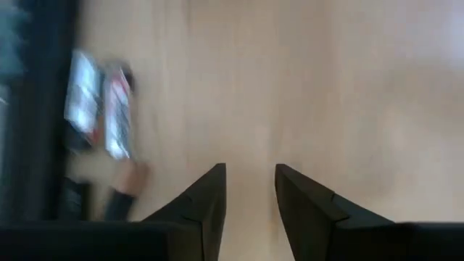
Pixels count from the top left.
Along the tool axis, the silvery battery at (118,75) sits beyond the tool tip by 3 cm.
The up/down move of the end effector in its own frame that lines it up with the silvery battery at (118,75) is 4 cm up.
